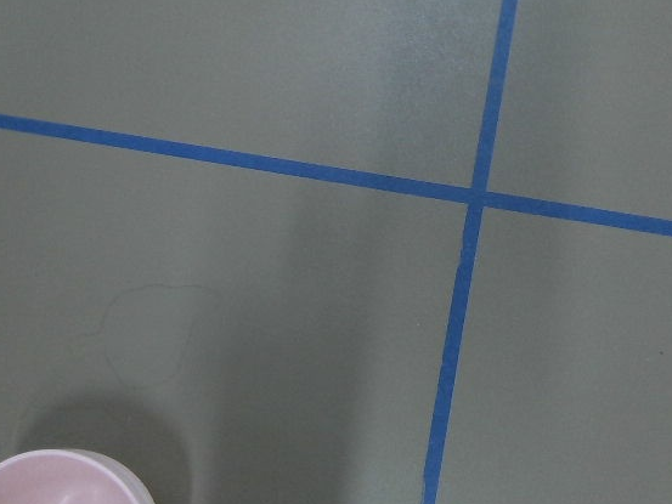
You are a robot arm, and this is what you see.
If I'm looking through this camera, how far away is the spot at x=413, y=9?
around 382 mm

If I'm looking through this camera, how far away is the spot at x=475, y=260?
around 360 mm

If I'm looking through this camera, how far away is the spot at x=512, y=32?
around 375 mm

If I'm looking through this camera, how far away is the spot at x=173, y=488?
around 356 mm

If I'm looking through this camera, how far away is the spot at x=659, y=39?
around 367 mm

